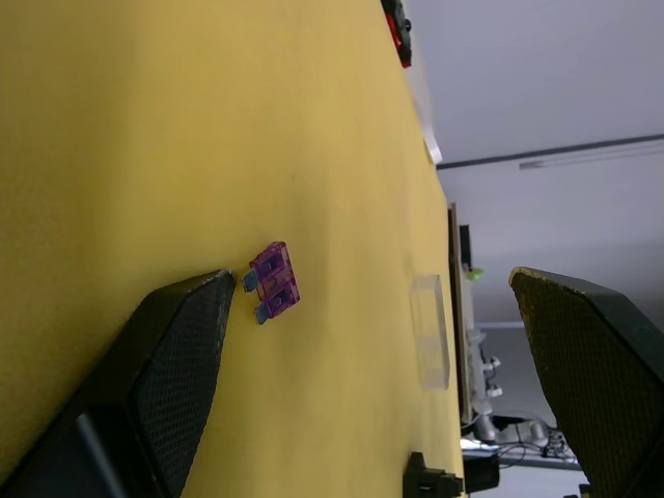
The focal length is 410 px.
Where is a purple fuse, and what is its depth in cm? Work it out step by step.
Position in the image: (273, 281)
Endpoints: (260, 253), (282, 311)
Size in the image = sqrt((282 - 260)^2 + (311 - 253)^2) = 62 px
Actual size ≈ 1.8 cm
Distance from the camera = focal length * actual size / size in the image = 410 * 1.8 / 62 = 11.9 cm
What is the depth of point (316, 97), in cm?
18.0
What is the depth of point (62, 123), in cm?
6.7
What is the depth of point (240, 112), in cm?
11.9
